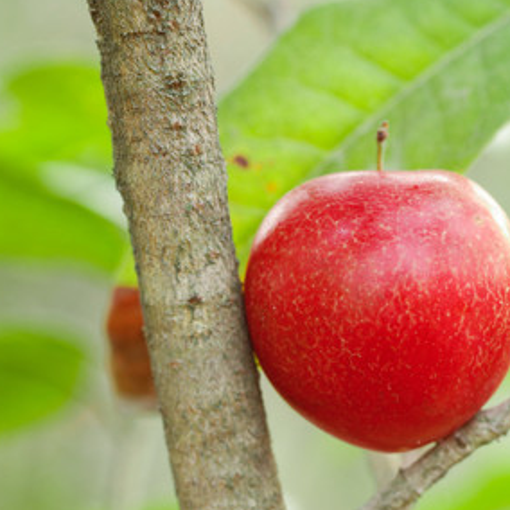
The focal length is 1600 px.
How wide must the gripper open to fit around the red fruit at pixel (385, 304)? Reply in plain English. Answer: The breadth of the red fruit at pixel (385, 304) is about 6.4 cm.
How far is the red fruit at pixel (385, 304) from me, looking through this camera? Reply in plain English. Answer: The depth at the red fruit at pixel (385, 304) is 35.2 cm.
